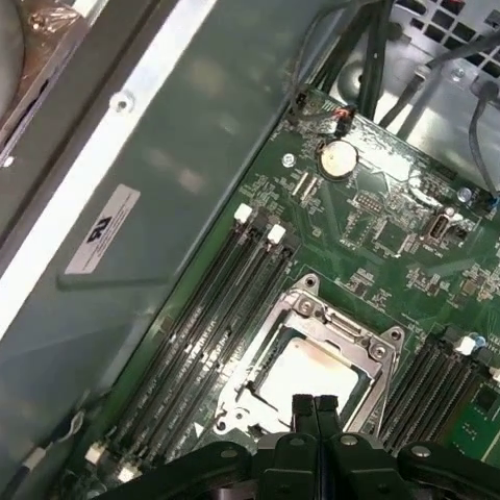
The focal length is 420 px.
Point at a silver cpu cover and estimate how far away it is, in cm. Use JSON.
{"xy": [308, 349], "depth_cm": 22.2}
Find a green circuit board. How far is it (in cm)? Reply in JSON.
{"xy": [482, 280], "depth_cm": 23.0}
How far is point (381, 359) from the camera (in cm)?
22.2
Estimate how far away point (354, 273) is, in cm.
23.2
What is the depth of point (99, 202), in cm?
11.0
